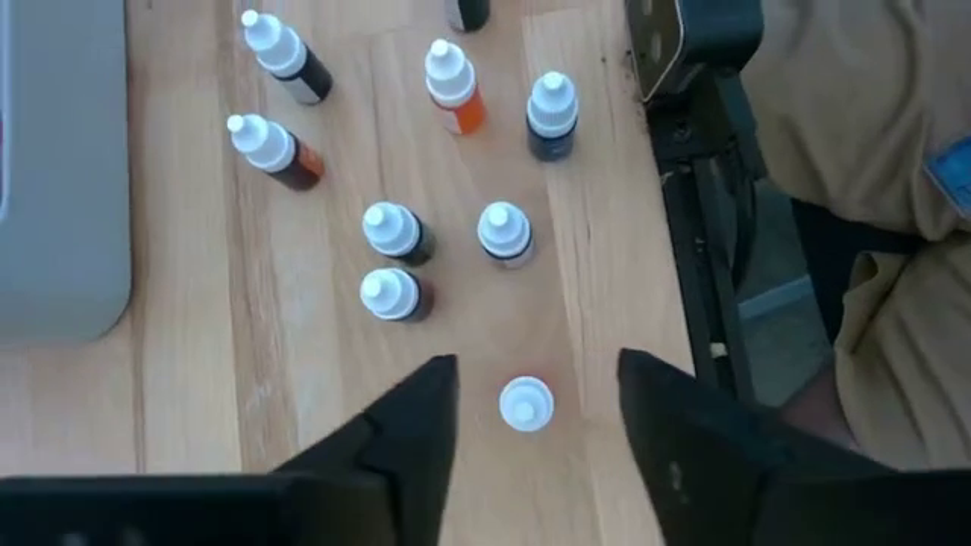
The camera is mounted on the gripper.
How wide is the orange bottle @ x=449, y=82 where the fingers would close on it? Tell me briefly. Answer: Something like 0.017 metres.
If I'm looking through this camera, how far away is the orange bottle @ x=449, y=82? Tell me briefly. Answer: Its depth is about 0.170 metres.
